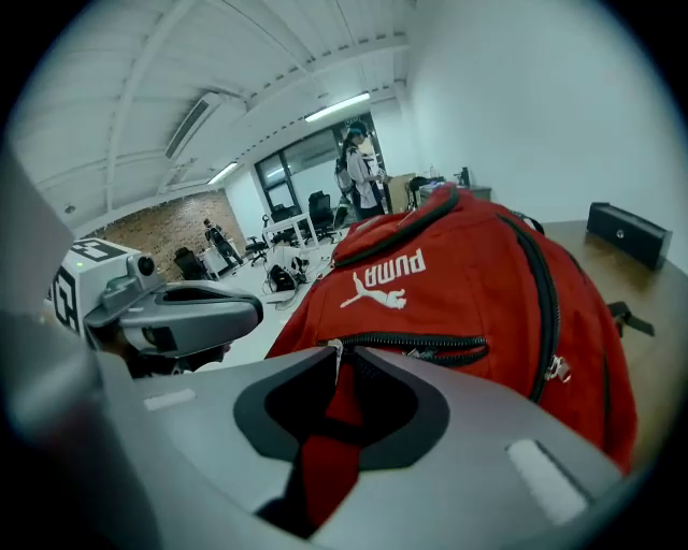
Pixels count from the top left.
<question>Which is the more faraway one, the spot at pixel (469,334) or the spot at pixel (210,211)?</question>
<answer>spot at pixel (210,211)</answer>
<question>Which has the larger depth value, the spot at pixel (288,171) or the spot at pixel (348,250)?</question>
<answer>spot at pixel (288,171)</answer>
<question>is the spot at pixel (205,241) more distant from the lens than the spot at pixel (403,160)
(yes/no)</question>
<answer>yes</answer>
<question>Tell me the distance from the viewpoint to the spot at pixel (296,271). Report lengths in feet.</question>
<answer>6.3</answer>
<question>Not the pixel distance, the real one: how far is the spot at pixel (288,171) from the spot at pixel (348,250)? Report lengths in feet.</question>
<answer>15.7</answer>
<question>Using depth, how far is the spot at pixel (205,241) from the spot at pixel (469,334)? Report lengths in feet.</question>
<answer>18.3</answer>
